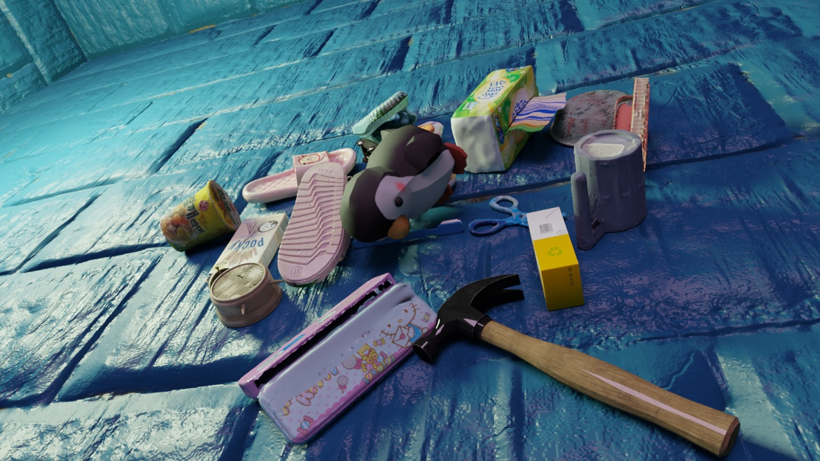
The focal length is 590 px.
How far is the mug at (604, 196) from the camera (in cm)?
73.1
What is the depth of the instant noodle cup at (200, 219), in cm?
99.8
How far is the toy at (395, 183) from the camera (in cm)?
82.0
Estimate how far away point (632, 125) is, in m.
0.817
